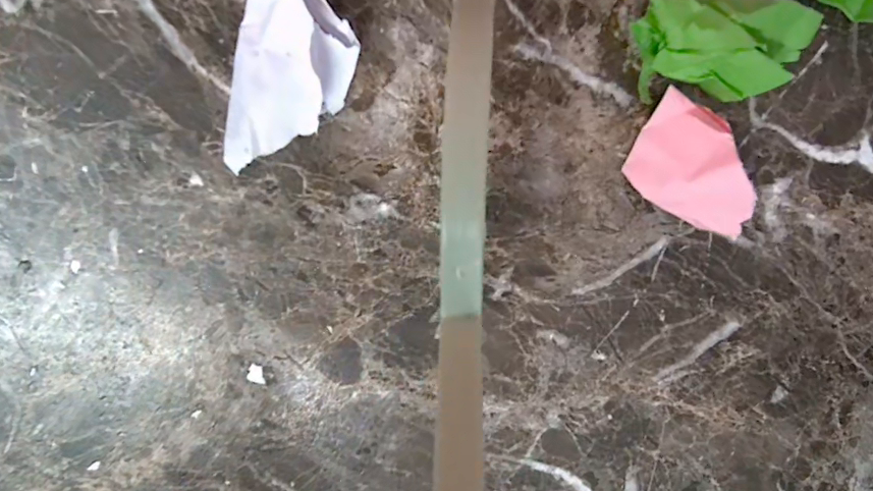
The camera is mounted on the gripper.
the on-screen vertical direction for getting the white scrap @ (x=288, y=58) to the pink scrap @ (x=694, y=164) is down
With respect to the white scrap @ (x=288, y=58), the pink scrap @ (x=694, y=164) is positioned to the right in the frame.
